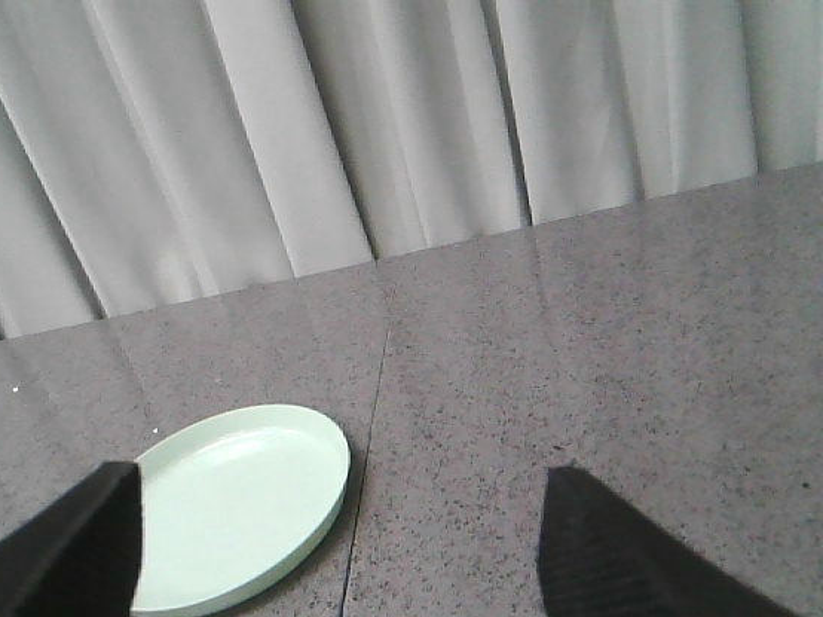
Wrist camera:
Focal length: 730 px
sideways offset the plate vs gripper
(Unit: m) Tell me briefly.
0.07 metres to the left, roughly.
How far in front of the tool tip does the plate sit along the gripper's axis, ignoring sideways offset in m? Tell me briefly.
0.33 metres or so.
